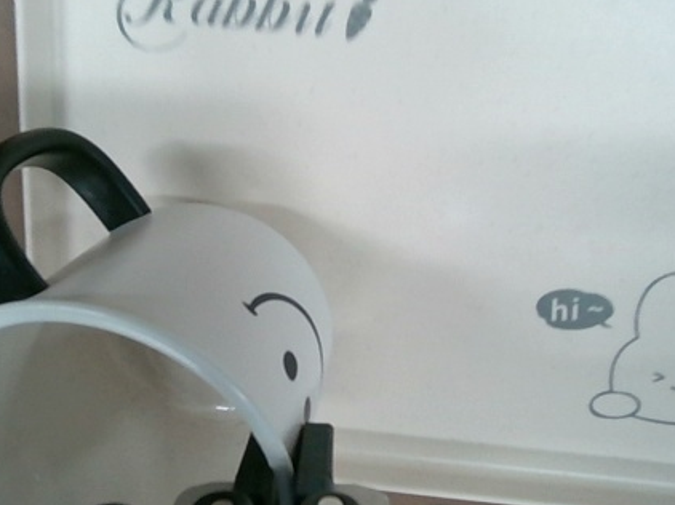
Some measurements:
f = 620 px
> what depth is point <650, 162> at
Close to 0.213 metres.
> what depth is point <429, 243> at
Close to 0.225 metres.
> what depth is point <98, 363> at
Close to 0.197 metres.
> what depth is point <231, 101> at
Close to 0.212 metres.
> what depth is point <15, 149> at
Close to 0.163 metres.
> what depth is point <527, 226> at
Close to 0.221 metres.
